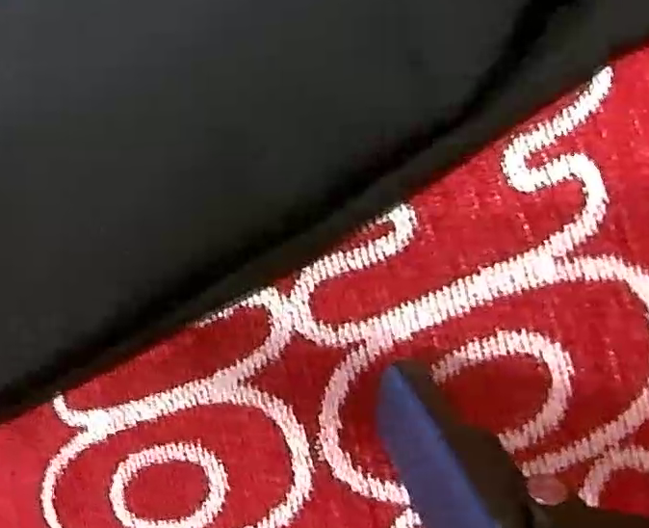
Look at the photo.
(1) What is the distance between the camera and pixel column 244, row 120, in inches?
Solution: 5.3in
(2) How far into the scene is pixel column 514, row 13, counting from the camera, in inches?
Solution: 4.7in
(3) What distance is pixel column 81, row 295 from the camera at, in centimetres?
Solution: 14.6cm
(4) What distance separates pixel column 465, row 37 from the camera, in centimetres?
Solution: 12.3cm
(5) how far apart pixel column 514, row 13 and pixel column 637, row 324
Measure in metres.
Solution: 0.071m
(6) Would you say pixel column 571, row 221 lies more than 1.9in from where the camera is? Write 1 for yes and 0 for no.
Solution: 1
